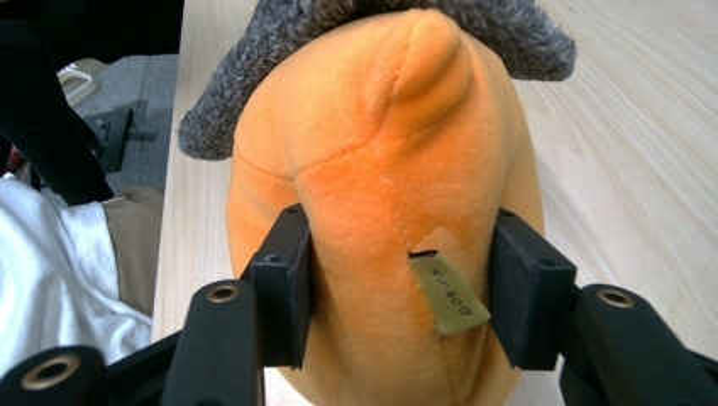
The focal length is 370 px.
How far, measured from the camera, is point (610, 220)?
0.20 metres

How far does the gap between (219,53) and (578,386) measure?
346 mm

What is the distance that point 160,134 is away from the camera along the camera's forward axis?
1.26 metres

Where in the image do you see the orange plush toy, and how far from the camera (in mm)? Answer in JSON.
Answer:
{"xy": [381, 170], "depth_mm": 79}

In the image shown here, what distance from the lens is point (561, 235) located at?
19.6 cm

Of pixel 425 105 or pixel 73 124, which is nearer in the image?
pixel 425 105

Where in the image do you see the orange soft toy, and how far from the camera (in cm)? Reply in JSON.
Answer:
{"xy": [381, 195], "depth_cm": 7.9}

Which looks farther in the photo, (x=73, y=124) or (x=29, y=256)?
(x=73, y=124)

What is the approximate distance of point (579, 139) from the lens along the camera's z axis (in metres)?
0.23

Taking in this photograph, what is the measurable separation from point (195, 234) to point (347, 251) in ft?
0.54

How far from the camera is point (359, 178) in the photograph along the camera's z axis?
0.260 ft

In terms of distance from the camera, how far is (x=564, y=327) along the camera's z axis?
0.229 feet

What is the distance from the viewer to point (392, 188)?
0.08 m

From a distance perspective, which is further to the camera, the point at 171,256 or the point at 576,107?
the point at 576,107

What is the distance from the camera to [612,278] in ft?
0.59

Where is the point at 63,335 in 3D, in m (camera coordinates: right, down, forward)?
(-0.188, 0.085, 0.233)

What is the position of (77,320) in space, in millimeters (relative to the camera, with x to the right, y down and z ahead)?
(-186, 78, 242)

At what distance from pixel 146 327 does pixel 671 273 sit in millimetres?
326

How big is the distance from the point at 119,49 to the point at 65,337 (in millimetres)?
1330
